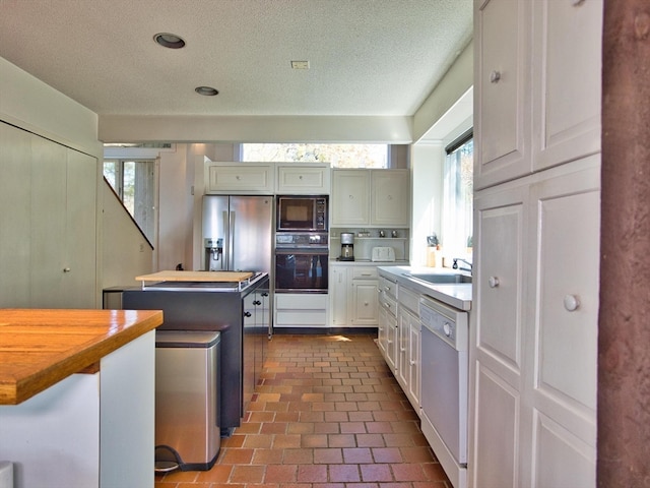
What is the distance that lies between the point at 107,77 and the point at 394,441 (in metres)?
3.56

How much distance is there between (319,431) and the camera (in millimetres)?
2195

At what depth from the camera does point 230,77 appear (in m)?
2.93

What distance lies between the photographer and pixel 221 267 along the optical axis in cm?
432

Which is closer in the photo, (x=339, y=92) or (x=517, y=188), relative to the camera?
(x=517, y=188)

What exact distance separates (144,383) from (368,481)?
1.27m

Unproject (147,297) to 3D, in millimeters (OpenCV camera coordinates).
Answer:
(-1049, 316, 2066)

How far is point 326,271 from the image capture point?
445 cm

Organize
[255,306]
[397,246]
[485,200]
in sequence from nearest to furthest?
[485,200], [255,306], [397,246]

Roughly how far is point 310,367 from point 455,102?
2612 millimetres

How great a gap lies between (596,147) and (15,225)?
3731mm

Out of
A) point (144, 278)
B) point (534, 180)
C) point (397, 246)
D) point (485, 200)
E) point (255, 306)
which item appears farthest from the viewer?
point (397, 246)

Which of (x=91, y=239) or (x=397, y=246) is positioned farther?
(x=397, y=246)

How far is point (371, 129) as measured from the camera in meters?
3.82

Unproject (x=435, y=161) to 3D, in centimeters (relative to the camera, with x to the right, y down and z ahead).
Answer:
(128, -96, 406)

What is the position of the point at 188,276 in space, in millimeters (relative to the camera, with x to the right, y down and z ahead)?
(-915, 214, 2340)

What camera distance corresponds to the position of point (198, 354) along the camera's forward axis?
1806mm

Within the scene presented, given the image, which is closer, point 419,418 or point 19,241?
point 419,418

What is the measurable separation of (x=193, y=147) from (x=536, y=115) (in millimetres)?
5556

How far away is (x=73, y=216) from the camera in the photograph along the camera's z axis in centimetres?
347

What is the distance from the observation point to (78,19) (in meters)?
2.17

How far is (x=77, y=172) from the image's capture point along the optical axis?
11.6ft

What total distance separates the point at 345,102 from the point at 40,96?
108 inches
